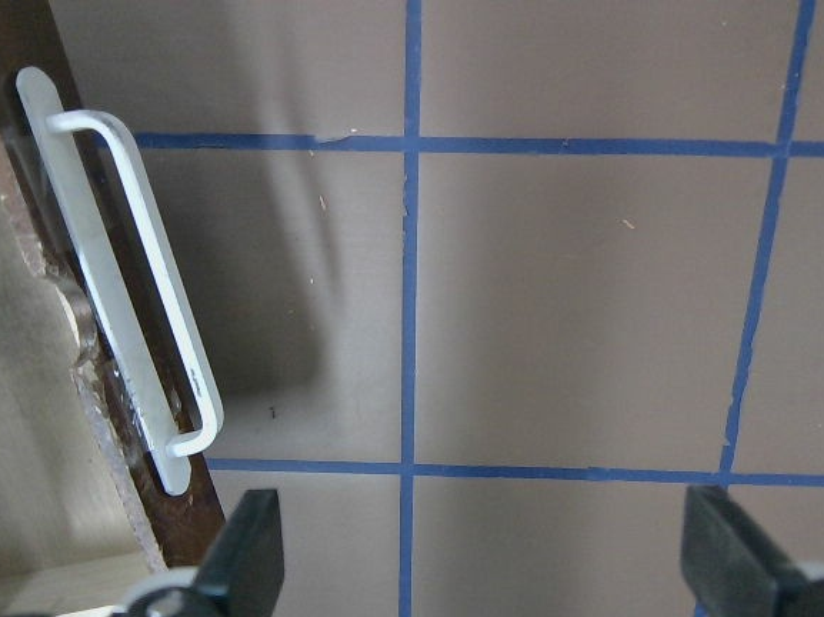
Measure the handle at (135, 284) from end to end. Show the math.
True span ≈ 16.7 cm
Endpoints: (75, 111), (195, 453)
Apparent span = sqrt((195 - 75)^2 + (453 - 111)^2) = 362 px
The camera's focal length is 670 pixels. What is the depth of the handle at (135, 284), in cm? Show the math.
Depth = focal length * true span / apparent span = 670 * 16.7 / 362 = 30.9 cm
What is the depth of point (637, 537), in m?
0.521
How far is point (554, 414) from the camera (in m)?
0.491
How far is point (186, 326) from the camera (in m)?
0.325
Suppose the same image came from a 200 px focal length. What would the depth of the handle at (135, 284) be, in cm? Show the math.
Depth = focal length * true span / apparent span = 200 * 16.7 / 362 = 9.2 cm
